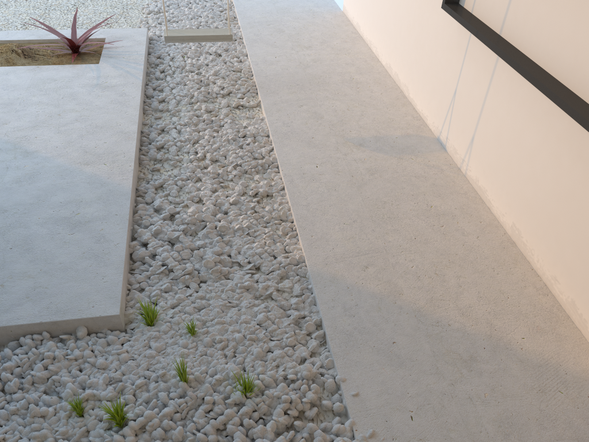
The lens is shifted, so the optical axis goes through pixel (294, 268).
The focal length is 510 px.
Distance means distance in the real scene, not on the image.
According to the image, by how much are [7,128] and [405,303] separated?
2.61 metres

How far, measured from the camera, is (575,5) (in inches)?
78.8

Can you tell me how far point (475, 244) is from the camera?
2.56m

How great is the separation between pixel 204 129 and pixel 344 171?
3.39 ft

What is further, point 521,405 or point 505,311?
point 505,311

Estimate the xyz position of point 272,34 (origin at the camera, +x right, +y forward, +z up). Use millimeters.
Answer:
(-202, 4624, 2137)

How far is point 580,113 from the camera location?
1918mm

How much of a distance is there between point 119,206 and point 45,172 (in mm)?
552

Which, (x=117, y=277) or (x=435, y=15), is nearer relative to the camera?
(x=117, y=277)

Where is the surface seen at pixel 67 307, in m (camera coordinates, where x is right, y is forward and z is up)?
(-0.93, 2.08, -0.16)

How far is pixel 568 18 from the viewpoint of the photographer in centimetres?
205

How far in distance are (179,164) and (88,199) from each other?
2.16ft

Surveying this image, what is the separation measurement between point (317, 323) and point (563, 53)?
151cm

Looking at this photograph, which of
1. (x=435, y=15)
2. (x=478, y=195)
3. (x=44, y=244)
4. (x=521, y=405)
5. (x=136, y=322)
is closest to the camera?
(x=521, y=405)

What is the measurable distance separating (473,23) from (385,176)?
90 centimetres

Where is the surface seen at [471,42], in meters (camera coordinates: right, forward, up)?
(0.98, 2.82, 1.26)

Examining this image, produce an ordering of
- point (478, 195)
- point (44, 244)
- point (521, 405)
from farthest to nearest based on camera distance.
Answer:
point (478, 195), point (44, 244), point (521, 405)

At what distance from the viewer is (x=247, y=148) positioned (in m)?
3.19

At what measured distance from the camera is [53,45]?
13.6 ft

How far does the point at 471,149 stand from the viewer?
292 centimetres

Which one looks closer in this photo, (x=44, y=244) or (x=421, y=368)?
(x=421, y=368)

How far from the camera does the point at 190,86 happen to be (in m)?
3.81

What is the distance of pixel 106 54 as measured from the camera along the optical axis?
3.98 m
